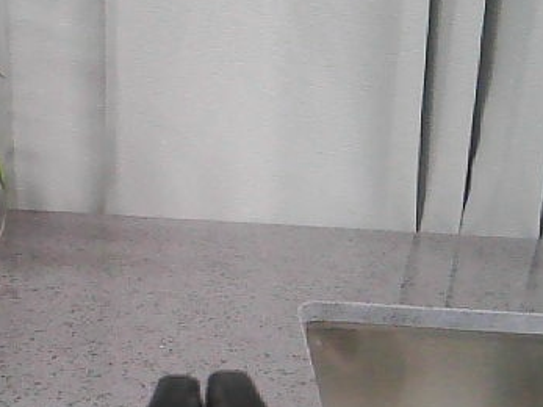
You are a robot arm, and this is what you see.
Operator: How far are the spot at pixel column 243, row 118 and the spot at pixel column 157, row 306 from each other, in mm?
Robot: Roughly 232 millimeters
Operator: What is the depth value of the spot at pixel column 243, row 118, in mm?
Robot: Roughly 682 millimeters
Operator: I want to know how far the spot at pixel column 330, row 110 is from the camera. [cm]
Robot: Roughly 68.6 centimeters
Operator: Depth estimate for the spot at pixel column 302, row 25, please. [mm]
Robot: Roughly 665 millimeters
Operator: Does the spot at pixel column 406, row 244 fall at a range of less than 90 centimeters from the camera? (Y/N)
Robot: Y
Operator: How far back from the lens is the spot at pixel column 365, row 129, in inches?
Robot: Roughly 27.2 inches
